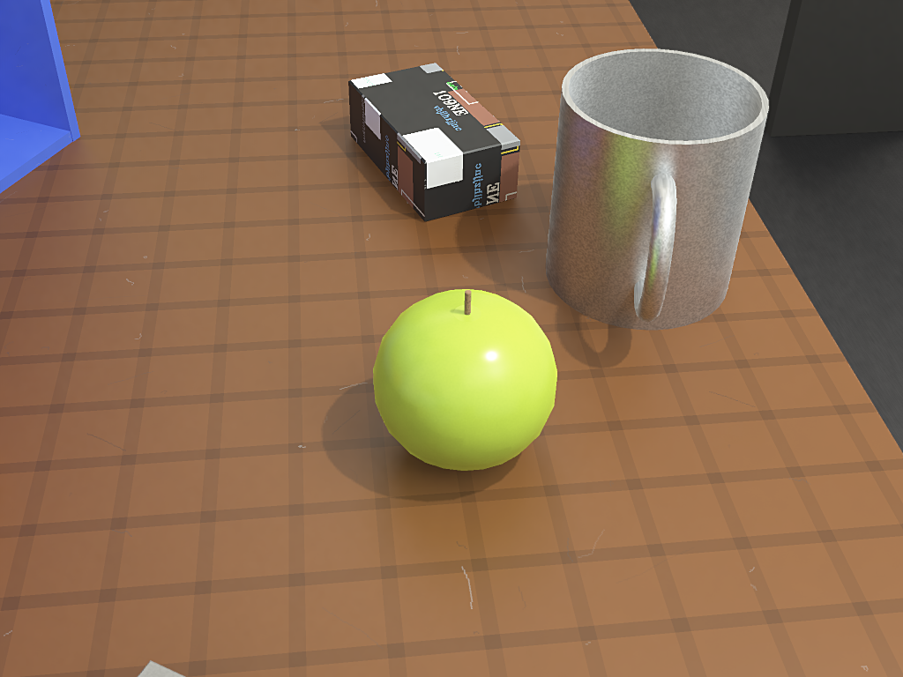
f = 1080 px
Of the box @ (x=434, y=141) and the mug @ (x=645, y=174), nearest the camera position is the mug.
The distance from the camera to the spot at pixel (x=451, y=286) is 21.1 inches.
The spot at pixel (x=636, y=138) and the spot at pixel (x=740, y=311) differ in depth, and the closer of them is the spot at pixel (x=636, y=138).
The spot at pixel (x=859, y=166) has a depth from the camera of 88.6 inches.
